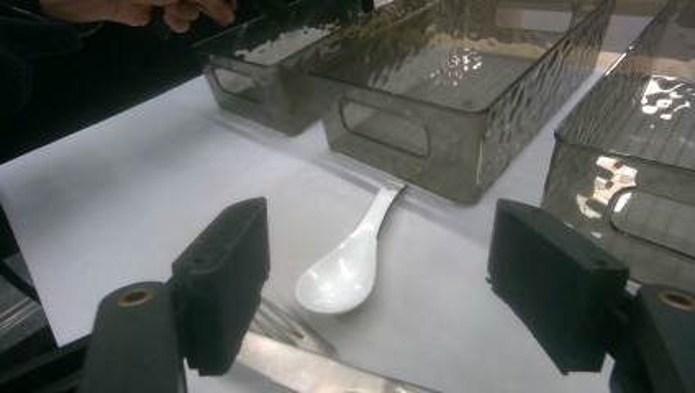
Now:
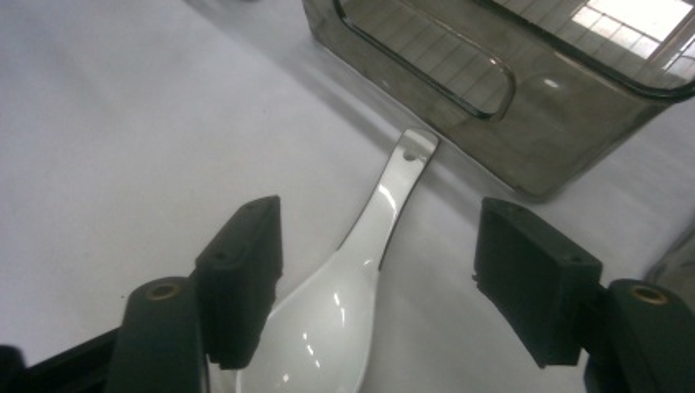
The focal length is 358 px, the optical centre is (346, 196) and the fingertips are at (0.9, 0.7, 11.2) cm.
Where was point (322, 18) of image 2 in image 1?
[335, 133]
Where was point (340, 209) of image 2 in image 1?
[350, 223]
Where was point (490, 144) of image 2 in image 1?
[432, 175]
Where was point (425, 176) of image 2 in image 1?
[400, 201]
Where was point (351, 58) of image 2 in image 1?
[352, 152]
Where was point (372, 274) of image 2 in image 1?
[373, 241]
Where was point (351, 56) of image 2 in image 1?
[351, 150]
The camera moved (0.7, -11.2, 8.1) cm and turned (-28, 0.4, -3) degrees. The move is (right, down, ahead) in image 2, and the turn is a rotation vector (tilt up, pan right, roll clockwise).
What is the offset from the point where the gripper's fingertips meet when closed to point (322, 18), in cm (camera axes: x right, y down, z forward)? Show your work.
Same point in image 1: (335, 133)
Lens distortion: small
With the camera's turn undone = (335, 133) rotated by (28, -0.4, 3) degrees = (339, -84)
Parallax in y = -84 - 18 = -102 px
Pixels from centre = -84 - 196 = -280 px
Depth = (focal length × move down - pixels from centre × move ahead) / parallax = (358 × (-11.2) - (-280) × 8.1) / (-102) = (-4009.6 - (-2268)) / (-102) = -1741.6 / (-102) = 17.1 cm
Right of the camera = (x - centre x) × depth / focal length = (322 - 346) × 17.1 / 358 = -1.1 cm
Down from the camera = (y - centre y) × depth / focal length = (18 - 196) × 17.1 / 358 = -8.5 cm
From the fingertips = (right, down, depth) - fingertips = (-1.1, -8.5, 17.1) - (0.9, 0.7, 11.2) = (-2.0, -9.2, 5.9) cm
Between the fingers? no
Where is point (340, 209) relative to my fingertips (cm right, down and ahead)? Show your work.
Same point in image 1: (350, 223)
Lens distortion: small
With the camera's turn undone = (350, 223) rotated by (28, -0.4, 3) degrees = (351, 39)
Parallax in y = 39 - 209 = -170 px
Pixels from centre = 39 - 196 = -157 px
Depth = (focal length × move down - pixels from centre × move ahead) / parallax = (358 × (-11.2) - (-157) × 8.1) / (-170) = (-4009.6 - (-1271.7)) / (-170) = -2737.9 / (-170) = 16.1 cm
Right of the camera = (x - centre x) × depth / focal length = (340 - 346) × 16.1 / 358 = -0.3 cm
Down from the camera = (y - centre y) × depth / focal length = (209 - 196) × 16.1 / 358 = 0.6 cm
From the fingertips = (right, down, depth) - fingertips = (-0.3, 0.6, 16.1) - (0.9, 0.7, 11.2) = (-1.2, -0.1, 4.9) cm
Between the fingers? no
